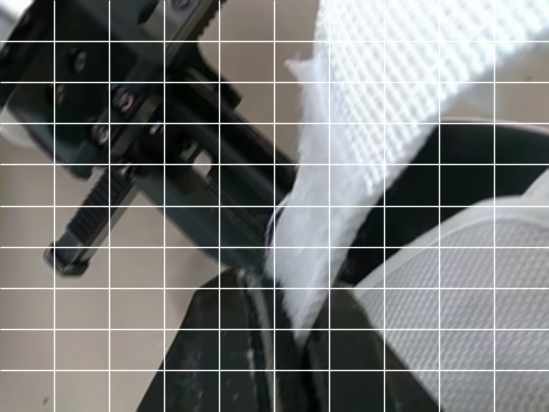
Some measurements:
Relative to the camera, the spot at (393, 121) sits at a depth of 6.3 cm.
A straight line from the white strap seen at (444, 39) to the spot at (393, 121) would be 0.9 cm long.
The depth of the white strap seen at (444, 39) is 6.2 cm.
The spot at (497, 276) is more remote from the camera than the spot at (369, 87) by 5.7 cm.
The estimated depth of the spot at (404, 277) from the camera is 13.3 cm.
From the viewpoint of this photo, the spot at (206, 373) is 6.4 cm away.
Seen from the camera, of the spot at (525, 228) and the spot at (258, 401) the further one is the spot at (525, 228).
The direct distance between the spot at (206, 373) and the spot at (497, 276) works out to 7.8 cm.
